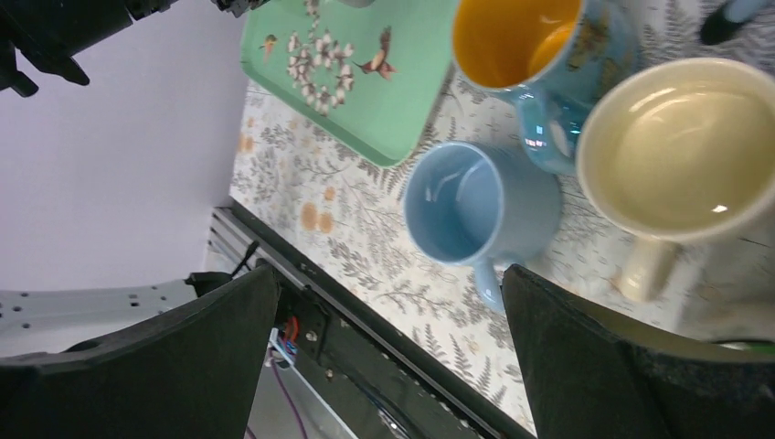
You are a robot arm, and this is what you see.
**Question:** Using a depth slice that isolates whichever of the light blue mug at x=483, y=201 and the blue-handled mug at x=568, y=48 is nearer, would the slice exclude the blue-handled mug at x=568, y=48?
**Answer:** no

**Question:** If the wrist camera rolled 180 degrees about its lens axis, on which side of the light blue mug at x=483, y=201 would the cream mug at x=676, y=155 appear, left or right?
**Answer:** left

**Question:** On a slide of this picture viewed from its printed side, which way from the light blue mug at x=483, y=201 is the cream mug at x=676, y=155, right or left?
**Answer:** right

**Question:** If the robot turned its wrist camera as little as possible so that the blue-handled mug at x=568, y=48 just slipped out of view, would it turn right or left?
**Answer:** left

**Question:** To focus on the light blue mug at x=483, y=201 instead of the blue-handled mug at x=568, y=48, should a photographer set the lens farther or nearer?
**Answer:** farther

